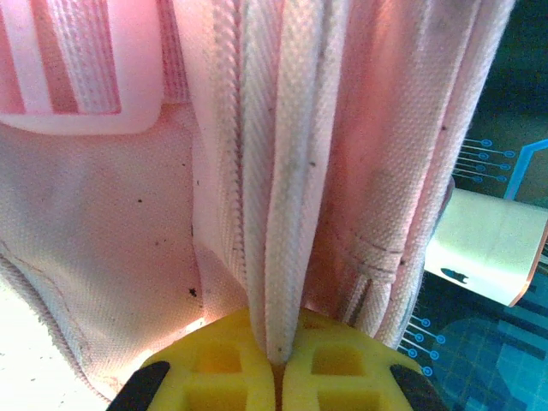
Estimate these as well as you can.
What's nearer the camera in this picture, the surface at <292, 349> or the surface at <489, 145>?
surface at <292, 349>
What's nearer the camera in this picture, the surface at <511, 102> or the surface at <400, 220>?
surface at <400, 220>
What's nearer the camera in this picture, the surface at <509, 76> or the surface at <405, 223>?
surface at <405, 223>
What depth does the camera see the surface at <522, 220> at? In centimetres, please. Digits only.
46.0
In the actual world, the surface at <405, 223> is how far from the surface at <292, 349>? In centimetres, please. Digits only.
3.5
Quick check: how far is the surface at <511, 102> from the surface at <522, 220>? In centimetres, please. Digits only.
18.3
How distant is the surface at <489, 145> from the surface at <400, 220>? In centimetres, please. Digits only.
64.2
